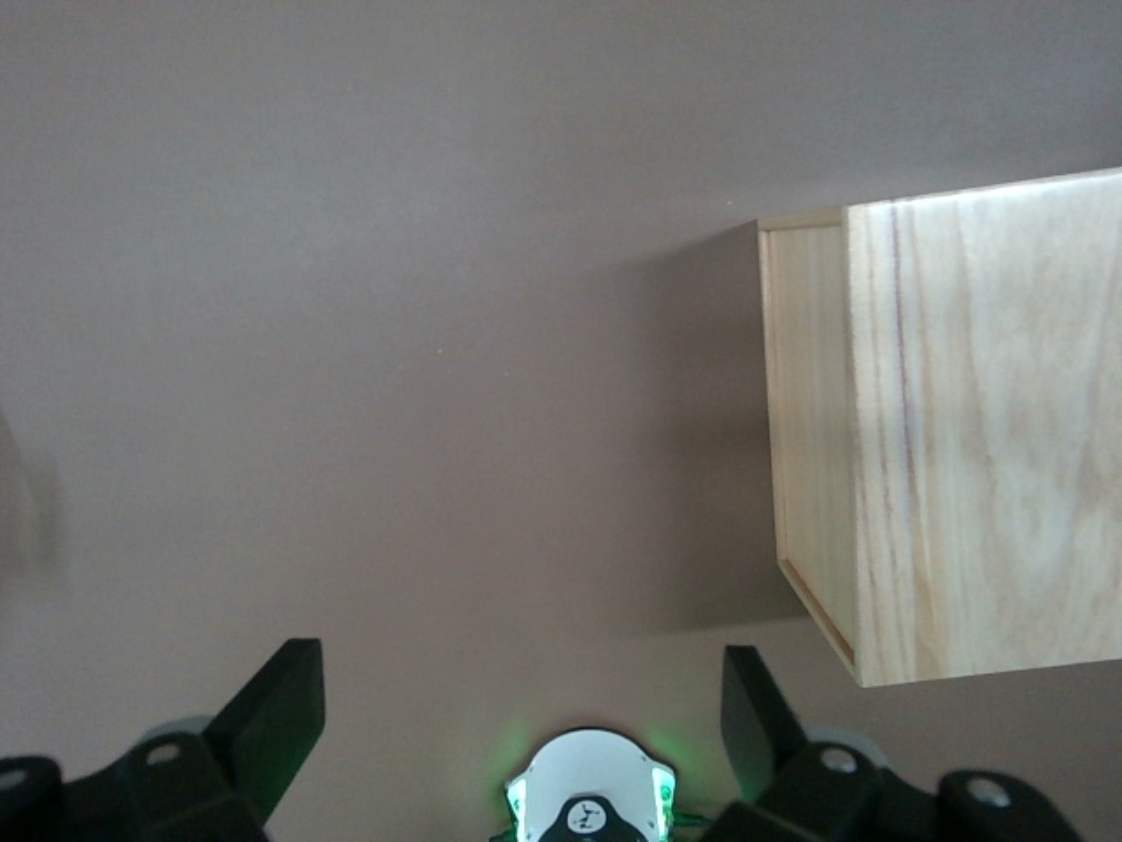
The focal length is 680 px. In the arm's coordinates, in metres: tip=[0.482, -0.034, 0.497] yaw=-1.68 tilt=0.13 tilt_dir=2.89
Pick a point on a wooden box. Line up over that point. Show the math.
Wooden box: at (944, 328)
Going straight down, the gripper lands at: (564, 383)
Offset right in the picture ≈ 0.248 m
Offset up in the picture ≈ 0.060 m
Picture right, in the arm's axes = (cos(yaw), sin(yaw)) = (cos(-1.68), sin(-1.68)) = (-0.109, -0.994)
Picture up, in the arm's axes = (-sin(yaw), cos(yaw)) = (0.994, -0.109)
Move = offset right × picture right + offset up × picture up = 0.248 × (-0.109, -0.994) + 0.060 × (0.994, -0.109) = (0.033, -0.253) m
New position = tip + move = (0.482, -0.034) + (0.033, -0.253) = (0.515, -0.287) m
Distance to move = √(0.033² + (-0.253)²) = 0.255 m
Already lined up (within 0.02 m)? 0.255 ≥ 0.02, so no
